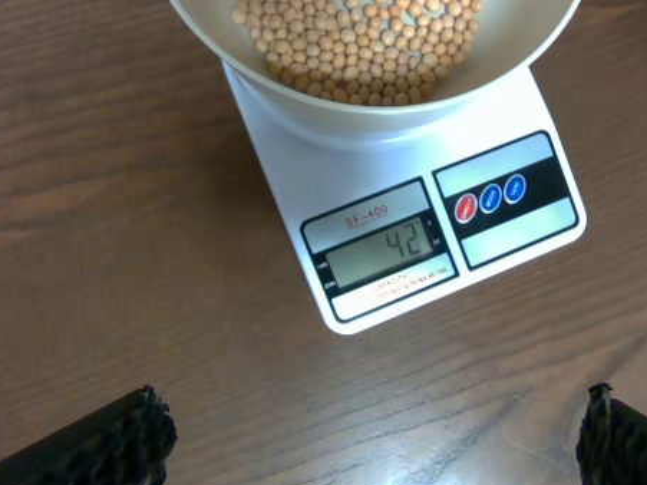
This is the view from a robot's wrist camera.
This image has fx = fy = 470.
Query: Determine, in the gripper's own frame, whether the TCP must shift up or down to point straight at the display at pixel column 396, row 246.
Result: down
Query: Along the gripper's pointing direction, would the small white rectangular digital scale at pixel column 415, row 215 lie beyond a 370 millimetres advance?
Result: No
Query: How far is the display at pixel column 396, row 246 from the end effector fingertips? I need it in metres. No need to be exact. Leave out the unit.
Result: 0.15
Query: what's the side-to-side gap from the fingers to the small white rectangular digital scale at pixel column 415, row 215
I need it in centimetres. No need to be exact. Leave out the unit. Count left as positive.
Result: -2
